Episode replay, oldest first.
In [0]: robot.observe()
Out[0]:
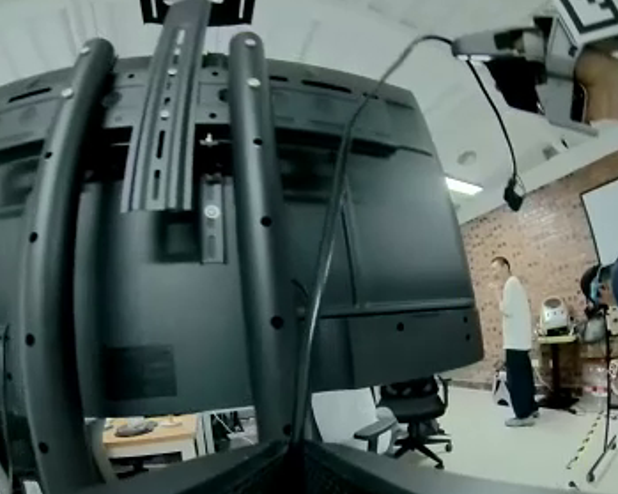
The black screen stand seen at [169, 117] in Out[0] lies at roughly 30.5 cm from the camera.
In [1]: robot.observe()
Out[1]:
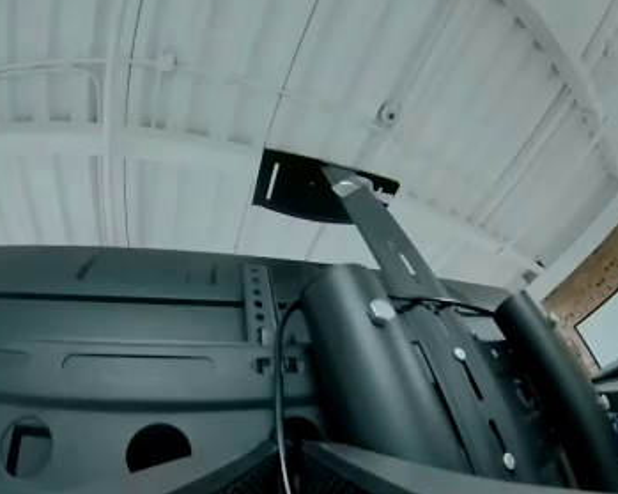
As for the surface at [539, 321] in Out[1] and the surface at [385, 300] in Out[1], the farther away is the surface at [539, 321] in Out[1].
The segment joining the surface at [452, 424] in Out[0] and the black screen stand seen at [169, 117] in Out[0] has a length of 313.7 cm.
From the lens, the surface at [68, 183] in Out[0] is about 21.1 cm away.
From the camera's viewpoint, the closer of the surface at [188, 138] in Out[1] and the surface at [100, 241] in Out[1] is the surface at [188, 138] in Out[1].
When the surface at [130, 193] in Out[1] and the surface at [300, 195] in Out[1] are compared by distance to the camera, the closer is the surface at [300, 195] in Out[1].
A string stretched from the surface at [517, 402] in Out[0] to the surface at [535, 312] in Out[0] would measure 129.9 cm.
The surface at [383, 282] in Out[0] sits 41.3 cm from the camera.
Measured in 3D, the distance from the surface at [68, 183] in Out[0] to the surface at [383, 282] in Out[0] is 42.4 cm.
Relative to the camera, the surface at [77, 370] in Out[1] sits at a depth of 9.7 cm.
